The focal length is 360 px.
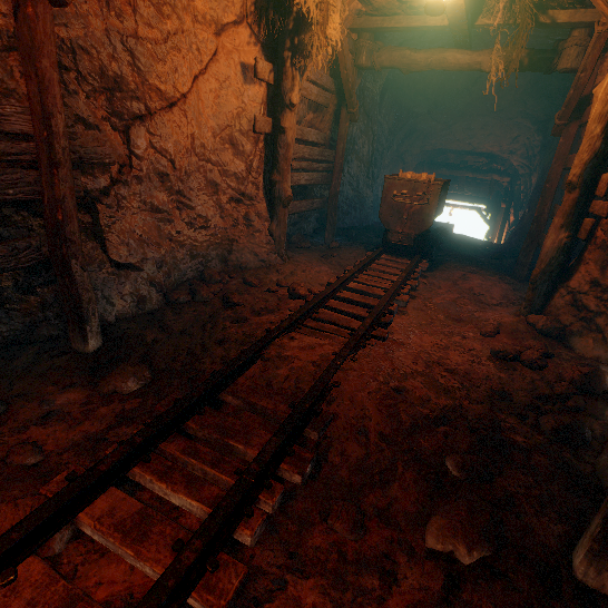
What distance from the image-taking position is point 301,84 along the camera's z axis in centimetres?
549

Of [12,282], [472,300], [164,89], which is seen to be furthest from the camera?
[472,300]

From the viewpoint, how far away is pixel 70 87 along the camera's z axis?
10.6ft

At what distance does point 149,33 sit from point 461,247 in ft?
27.4

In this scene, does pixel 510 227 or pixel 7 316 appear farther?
pixel 510 227

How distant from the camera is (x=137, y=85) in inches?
149

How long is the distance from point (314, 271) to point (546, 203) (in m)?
4.47

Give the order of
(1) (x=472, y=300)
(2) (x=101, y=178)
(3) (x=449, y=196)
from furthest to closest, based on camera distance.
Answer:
1. (3) (x=449, y=196)
2. (1) (x=472, y=300)
3. (2) (x=101, y=178)

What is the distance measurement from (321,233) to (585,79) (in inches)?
236

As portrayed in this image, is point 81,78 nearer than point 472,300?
Yes

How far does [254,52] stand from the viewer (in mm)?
5252

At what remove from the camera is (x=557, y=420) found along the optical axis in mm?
2933

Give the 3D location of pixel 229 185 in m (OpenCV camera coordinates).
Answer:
(-1.15, -1.85, 5.61)

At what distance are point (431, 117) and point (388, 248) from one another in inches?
318

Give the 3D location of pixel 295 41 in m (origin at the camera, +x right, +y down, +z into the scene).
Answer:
(-0.11, -3.79, 5.20)

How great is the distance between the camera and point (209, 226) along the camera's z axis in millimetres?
5604

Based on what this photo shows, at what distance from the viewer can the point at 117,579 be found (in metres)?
1.64

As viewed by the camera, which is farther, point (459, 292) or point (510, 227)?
point (510, 227)

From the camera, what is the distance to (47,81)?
103 inches

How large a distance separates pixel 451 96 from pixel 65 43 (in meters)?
11.3

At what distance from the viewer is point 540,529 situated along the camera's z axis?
209 cm

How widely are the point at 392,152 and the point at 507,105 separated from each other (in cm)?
419

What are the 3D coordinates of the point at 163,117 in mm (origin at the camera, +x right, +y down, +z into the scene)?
(-1605, -2131, 4130)
